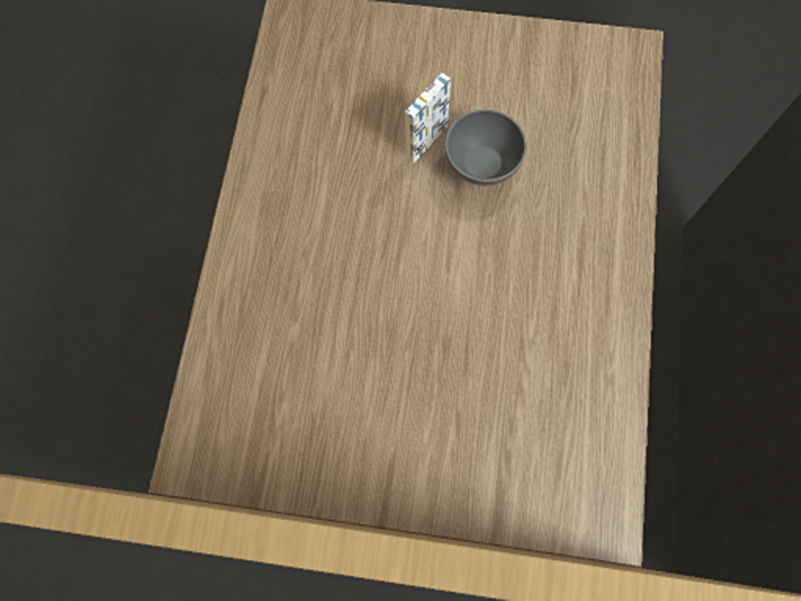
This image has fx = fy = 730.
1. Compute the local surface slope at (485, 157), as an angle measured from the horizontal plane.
0 degrees
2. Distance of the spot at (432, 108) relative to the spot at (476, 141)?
4.1in
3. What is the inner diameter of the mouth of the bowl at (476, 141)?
4.1in
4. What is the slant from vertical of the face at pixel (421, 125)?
0 degrees
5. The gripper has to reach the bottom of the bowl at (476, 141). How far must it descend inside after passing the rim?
1.9in
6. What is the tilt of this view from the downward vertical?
18 degrees
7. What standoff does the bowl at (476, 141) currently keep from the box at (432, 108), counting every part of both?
0.8in
